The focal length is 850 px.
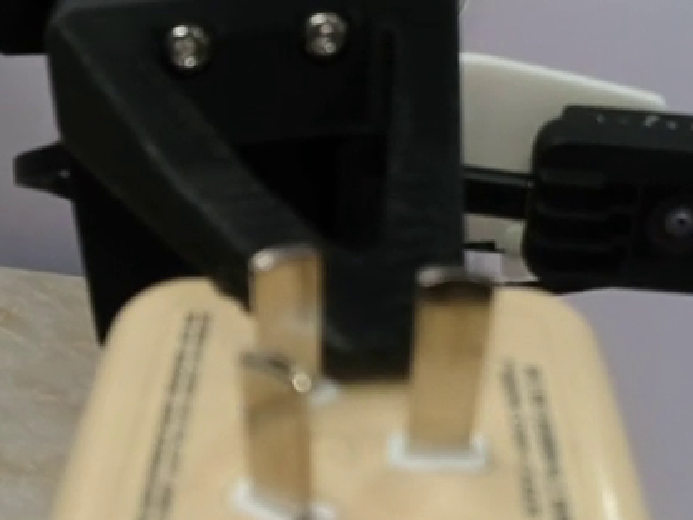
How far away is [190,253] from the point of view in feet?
0.32

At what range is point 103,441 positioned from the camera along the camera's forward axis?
0.08 meters

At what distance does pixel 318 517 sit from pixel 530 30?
841 millimetres

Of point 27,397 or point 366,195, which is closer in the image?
point 366,195

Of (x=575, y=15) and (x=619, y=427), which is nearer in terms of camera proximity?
(x=619, y=427)

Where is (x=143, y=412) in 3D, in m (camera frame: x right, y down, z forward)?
(-0.019, 0.015, 0.079)

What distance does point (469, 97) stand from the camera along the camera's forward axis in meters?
0.18

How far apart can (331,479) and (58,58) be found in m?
0.08

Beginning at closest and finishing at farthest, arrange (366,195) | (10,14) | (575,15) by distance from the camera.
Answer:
1. (366,195)
2. (10,14)
3. (575,15)

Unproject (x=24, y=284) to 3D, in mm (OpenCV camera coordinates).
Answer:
(-296, 22, 748)

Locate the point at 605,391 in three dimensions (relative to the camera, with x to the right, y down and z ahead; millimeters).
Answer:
(27, 13, 84)

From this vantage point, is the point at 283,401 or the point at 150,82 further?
the point at 150,82

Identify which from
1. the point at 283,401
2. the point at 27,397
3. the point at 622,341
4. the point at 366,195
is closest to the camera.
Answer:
the point at 283,401

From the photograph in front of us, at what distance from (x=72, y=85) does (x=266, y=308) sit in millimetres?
56

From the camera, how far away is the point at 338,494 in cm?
7.2

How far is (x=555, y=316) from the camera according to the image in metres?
0.09

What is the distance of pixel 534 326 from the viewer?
0.298 feet

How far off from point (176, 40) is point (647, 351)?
2.115 ft

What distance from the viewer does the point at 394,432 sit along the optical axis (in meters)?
0.08

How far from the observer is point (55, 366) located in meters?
0.65

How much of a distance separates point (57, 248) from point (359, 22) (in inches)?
30.04

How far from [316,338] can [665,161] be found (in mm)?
106

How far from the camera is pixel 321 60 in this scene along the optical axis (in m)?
0.13
